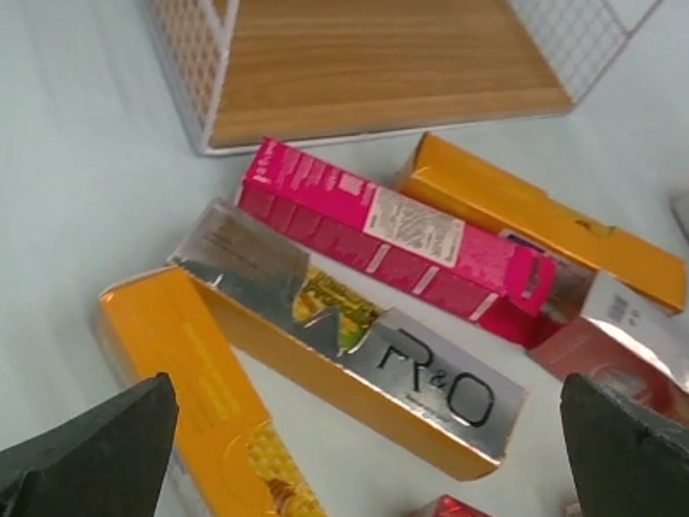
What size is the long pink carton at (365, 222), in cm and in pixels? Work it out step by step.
True span: about 18.3 cm
Edges: (249, 169), (542, 304)
Apparent span = sqrt((542 - 249)^2 + (304 - 169)^2) = 323 px
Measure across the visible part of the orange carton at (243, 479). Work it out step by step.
True span: about 4.6 cm
Edges: (190, 510), (289, 453)
Apparent span = sqrt((289 - 190)^2 + (510 - 453)^2) = 114 px
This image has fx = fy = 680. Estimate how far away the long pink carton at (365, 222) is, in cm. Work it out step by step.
Distance = focal length * true span / apparent span = 680 * 18.3 / 323 = 38.5 cm
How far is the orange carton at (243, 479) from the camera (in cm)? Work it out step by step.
Distance = focal length * true span / apparent span = 680 * 4.6 / 114 = 27.4 cm
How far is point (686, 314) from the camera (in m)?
0.47
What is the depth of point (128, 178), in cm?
36.7
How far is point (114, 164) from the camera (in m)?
0.37
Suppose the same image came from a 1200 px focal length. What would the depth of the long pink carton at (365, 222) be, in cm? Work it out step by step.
Distance = focal length * true span / apparent span = 1200 * 18.3 / 323 = 68.0 cm
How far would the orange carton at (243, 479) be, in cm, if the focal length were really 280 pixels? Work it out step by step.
Distance = focal length * true span / apparent span = 280 * 4.6 / 114 = 11.3 cm
